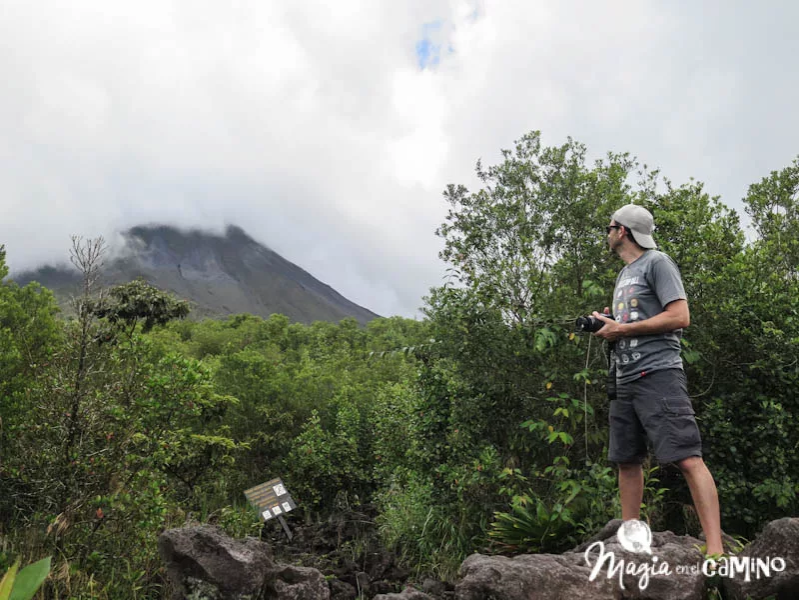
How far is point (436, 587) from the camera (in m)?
3.514
